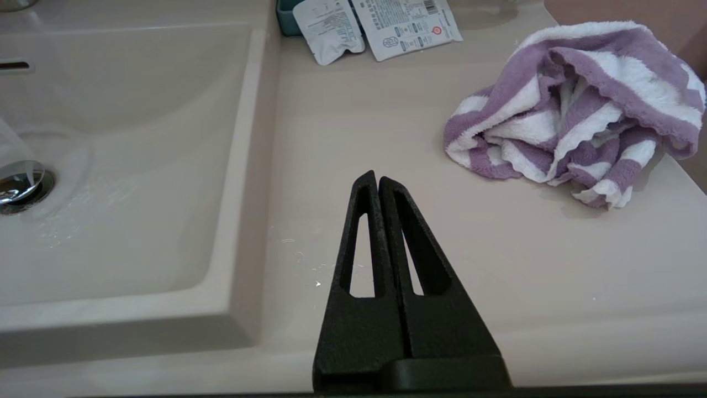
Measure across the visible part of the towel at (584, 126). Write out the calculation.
Physical size ≈ 13.3 cm
Endpoints: (512, 53), (635, 178)
Size in pixels = √((635 - 512)² + (178 - 53)²) = 175 px
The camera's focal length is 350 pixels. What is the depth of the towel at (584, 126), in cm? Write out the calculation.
Depth = focal length × physical size / size in pixels = 350 × 13.3 / 175 = 26.6 cm
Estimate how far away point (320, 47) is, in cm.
39.8
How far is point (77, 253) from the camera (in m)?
0.314
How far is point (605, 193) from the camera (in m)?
0.252
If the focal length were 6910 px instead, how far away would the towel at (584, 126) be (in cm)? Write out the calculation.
Depth = focal length × physical size / size in pixels = 6910 × 13.3 / 175 = 525.2 cm
